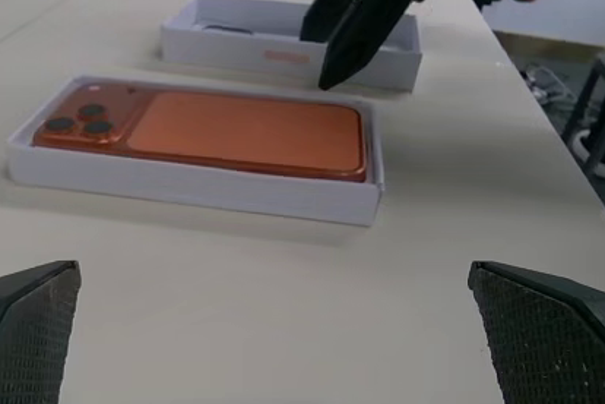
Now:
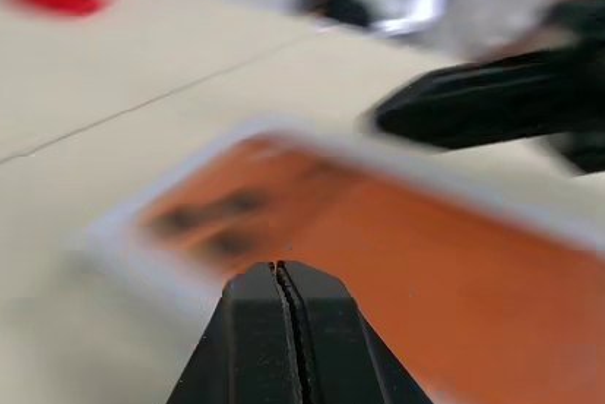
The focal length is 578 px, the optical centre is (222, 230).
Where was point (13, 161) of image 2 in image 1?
out of view
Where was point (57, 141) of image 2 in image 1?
out of view
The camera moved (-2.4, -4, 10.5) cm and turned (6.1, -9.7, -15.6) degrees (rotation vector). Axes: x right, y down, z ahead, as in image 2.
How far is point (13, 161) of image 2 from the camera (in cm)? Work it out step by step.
In image 1: out of view, so can't triangulate
Estimated depth ≈ 26.0 cm
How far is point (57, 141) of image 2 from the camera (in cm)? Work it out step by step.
In image 1: out of view, so can't triangulate
Estimated depth ≈ 28.5 cm
